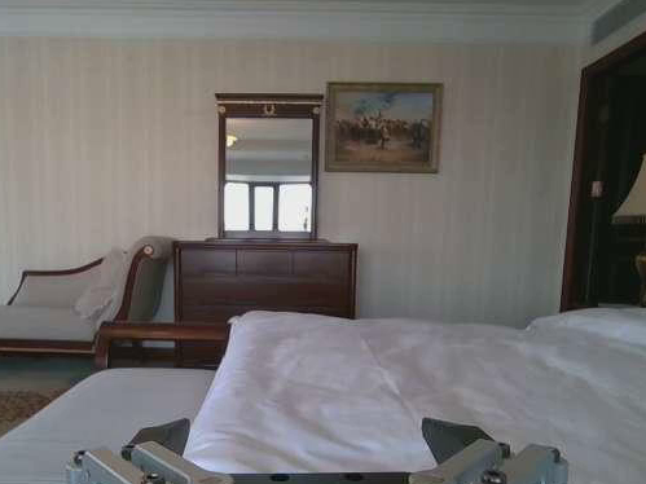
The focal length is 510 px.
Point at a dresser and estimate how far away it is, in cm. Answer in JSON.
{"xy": [223, 278], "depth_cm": 323.4}
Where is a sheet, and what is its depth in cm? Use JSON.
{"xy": [312, 392], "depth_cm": 84.9}
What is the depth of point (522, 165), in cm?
359.0
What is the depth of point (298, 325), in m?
1.490
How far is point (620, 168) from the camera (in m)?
3.390
